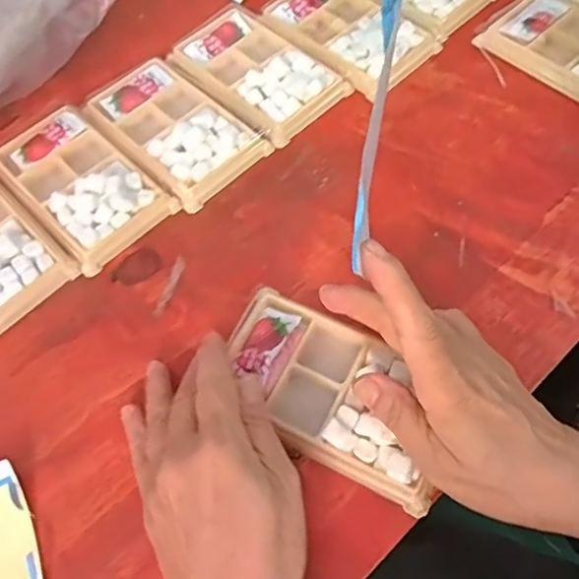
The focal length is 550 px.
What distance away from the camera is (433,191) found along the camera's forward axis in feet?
1.248

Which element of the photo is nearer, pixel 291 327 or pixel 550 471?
pixel 550 471

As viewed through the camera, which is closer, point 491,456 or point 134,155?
point 491,456

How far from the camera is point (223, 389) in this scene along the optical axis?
10.74 inches

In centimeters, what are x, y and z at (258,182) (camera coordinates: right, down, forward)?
(-2.2, -7.6, 39.1)

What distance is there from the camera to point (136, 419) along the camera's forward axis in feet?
1.008

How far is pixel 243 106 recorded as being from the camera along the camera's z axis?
1.360 feet

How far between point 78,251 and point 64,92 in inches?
6.19

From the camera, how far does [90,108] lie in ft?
1.381

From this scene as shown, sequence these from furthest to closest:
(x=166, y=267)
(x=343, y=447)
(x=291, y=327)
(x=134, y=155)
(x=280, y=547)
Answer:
(x=134, y=155), (x=166, y=267), (x=291, y=327), (x=343, y=447), (x=280, y=547)

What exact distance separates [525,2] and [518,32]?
0.036 meters

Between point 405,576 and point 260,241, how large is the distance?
22.5 cm

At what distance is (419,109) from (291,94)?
0.317ft

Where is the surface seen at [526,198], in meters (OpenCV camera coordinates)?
(0.160, -0.061, 0.372)

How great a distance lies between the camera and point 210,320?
34.4 cm

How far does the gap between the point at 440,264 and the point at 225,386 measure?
0.539 feet

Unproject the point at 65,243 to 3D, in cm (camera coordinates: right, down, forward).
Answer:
(-15.0, -3.1, 36.8)

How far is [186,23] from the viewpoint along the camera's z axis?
1.571ft

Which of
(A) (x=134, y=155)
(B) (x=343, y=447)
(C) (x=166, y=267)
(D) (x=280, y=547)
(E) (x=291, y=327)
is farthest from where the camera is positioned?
(A) (x=134, y=155)

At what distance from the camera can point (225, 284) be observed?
0.356m

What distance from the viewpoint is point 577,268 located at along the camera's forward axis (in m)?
0.345

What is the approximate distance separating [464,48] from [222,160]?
0.219 m

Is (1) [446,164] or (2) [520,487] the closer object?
(2) [520,487]
